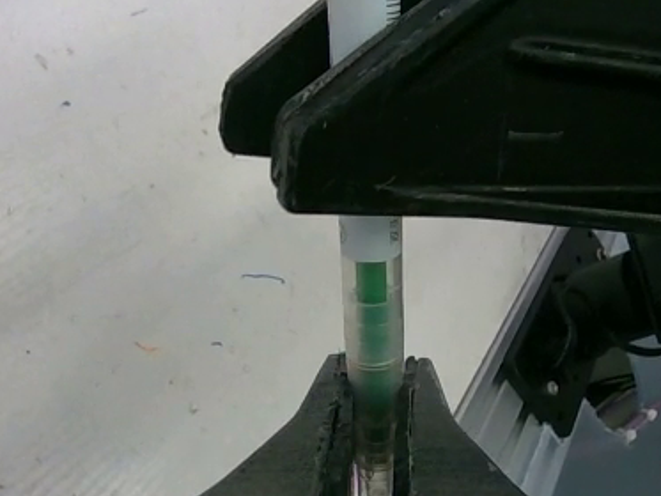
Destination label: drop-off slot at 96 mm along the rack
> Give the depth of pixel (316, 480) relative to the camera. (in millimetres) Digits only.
86
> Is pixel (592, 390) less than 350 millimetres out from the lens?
no
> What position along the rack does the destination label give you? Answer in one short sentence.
The label gives 96 mm along the rack.
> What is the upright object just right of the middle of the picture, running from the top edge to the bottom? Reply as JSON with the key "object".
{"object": "pen"}
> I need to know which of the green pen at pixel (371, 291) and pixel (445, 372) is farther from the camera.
pixel (445, 372)
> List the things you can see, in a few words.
Pen, black gripper jaws, pale surface, thread-like bits, metal edge
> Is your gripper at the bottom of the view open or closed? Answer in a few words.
Closed on an object
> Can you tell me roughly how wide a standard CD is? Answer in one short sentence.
A standard CD is 12 centimetres across.
